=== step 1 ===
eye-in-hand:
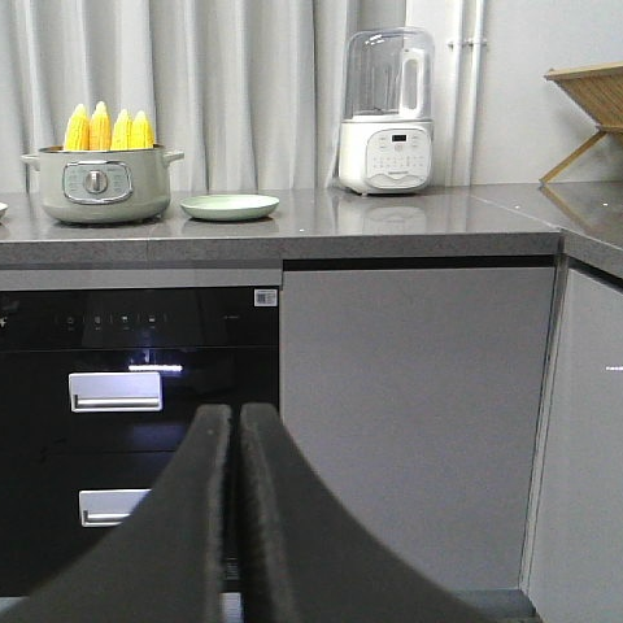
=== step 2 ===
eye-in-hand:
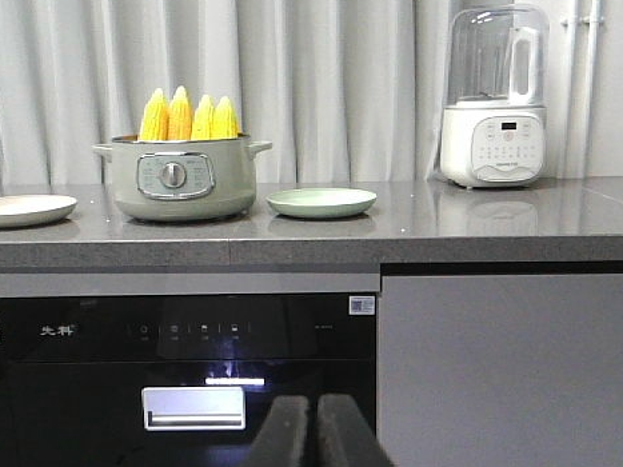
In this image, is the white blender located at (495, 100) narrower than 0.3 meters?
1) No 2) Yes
2
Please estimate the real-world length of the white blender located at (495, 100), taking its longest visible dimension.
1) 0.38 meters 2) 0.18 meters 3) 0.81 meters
1
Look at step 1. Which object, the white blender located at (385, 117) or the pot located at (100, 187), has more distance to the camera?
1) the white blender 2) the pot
1
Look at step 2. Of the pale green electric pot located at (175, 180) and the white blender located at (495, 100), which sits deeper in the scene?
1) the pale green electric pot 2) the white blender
2
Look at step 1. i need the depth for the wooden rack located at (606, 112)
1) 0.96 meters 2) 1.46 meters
2
